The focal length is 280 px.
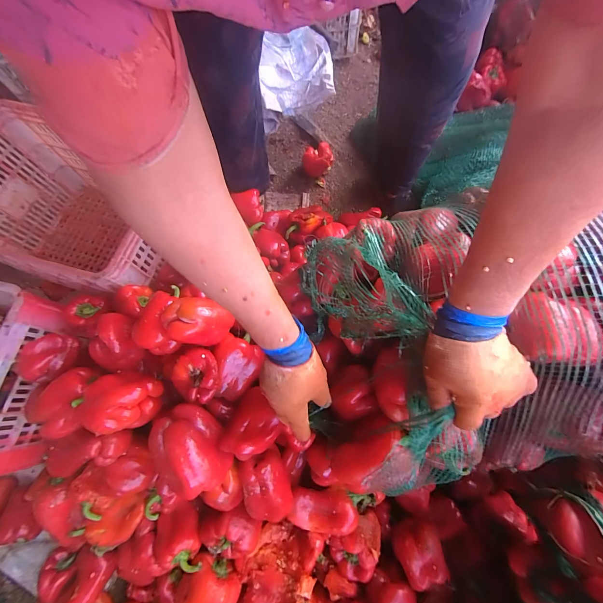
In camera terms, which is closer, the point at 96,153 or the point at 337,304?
the point at 96,153

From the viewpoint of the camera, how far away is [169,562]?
1.596 feet

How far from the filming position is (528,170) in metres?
0.213

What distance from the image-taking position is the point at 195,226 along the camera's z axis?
247 mm

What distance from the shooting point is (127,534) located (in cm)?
51.6

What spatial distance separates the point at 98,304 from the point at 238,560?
1.878 ft

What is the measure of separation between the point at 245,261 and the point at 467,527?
0.711m

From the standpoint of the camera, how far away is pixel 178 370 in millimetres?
453

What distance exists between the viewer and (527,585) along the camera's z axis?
0.380 m

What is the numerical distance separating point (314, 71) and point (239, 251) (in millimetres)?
641

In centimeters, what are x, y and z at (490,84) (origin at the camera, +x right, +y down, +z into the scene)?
(62.5, -71.7, 93.5)

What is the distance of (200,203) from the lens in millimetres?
248

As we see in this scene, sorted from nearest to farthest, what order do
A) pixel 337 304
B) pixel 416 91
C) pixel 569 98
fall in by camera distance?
pixel 569 98
pixel 337 304
pixel 416 91

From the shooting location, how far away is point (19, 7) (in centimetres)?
12.8

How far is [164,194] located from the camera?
8.83 inches

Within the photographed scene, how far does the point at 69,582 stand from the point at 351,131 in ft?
4.461

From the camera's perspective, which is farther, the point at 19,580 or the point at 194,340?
the point at 19,580

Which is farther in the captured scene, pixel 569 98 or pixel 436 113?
pixel 436 113

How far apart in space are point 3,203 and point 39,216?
0.280 feet

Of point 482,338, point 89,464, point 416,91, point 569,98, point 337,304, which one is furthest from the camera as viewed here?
point 416,91

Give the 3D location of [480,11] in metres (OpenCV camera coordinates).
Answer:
(0.266, -0.432, 0.422)

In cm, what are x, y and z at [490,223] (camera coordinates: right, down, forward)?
(16.5, -6.8, 24.8)

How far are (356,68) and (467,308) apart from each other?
119.9 centimetres
